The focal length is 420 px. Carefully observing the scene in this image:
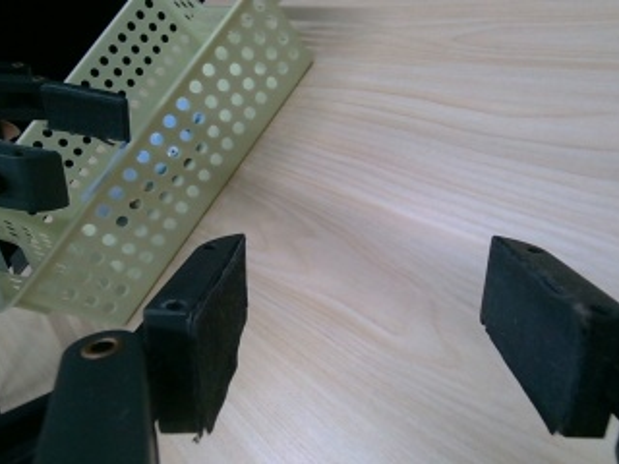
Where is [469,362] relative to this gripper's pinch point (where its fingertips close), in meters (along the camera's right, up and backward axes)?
(0.059, -0.052, -0.074)

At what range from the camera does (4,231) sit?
15.22 inches

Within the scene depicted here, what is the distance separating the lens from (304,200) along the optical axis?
287 mm

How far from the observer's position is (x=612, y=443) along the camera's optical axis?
5.58 inches

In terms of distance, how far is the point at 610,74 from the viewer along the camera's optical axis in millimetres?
208

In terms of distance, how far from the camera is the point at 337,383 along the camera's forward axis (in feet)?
0.708

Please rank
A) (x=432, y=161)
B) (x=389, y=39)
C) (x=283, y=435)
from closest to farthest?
(x=283, y=435) → (x=432, y=161) → (x=389, y=39)

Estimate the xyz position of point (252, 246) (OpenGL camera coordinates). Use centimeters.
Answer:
(-3.9, -1.0, -29.4)

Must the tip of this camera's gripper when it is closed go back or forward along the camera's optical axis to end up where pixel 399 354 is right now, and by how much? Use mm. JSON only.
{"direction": "forward", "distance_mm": 92}

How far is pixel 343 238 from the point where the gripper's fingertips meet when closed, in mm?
143

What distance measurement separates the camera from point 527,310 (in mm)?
75

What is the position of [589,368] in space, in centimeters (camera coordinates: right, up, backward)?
(4.3, -2.1, -6.2)

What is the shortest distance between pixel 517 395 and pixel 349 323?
8.8 centimetres

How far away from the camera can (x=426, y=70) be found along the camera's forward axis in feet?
0.915

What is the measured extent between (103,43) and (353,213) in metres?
0.332

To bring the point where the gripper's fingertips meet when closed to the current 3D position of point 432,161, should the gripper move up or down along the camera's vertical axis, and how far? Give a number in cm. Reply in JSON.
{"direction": "up", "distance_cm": 4.8}

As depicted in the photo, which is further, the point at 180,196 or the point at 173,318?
the point at 180,196

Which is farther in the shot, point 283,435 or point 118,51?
point 118,51

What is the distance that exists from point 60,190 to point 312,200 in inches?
6.13

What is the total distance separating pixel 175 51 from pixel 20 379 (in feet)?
1.177

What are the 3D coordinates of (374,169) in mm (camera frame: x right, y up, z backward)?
(41, 40, -266)

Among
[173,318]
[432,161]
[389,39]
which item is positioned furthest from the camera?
[389,39]

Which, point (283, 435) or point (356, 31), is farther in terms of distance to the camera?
point (356, 31)

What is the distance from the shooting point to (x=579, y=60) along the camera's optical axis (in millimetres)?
221

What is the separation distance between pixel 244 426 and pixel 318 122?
21.1 cm

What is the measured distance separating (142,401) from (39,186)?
12.9cm

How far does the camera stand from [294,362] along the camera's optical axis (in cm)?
23.4
